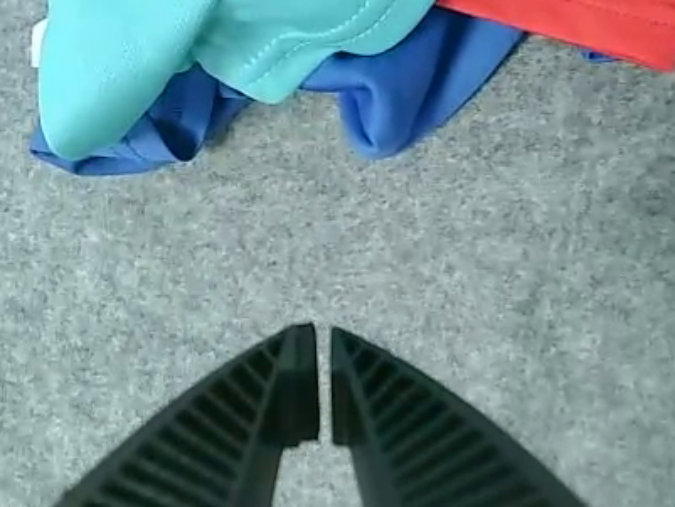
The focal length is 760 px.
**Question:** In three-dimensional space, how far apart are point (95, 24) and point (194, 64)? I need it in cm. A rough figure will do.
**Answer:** 4 cm.

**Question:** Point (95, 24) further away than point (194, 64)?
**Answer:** Nope.

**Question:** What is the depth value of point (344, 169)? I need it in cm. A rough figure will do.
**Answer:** 26 cm.

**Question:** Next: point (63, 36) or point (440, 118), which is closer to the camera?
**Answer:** Point (63, 36).

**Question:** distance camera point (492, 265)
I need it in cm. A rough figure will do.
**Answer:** 24 cm.

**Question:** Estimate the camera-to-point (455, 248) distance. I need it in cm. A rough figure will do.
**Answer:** 24 cm.

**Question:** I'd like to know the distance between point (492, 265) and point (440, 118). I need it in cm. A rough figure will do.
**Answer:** 5 cm.

